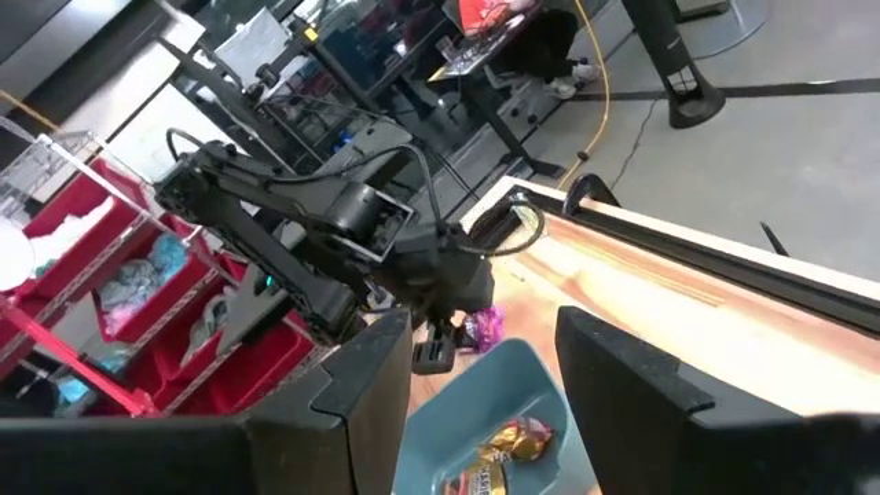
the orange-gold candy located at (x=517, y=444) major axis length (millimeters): 59
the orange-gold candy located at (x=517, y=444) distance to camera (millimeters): 422
